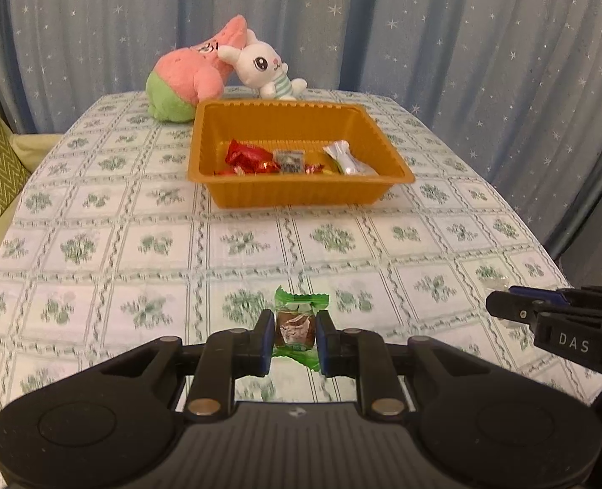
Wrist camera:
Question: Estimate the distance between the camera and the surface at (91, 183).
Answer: About 37.7 centimetres

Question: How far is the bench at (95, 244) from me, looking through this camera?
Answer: About 30.8 centimetres

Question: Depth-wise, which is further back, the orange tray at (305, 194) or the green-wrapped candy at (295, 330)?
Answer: The orange tray

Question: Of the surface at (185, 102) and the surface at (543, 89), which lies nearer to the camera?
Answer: The surface at (185, 102)

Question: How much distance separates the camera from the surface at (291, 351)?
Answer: About 13.7 centimetres

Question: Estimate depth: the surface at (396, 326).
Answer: About 29.3 centimetres

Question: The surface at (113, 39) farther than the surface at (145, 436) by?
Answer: About 63.0 centimetres

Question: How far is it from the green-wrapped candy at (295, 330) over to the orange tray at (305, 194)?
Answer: About 25.9 centimetres

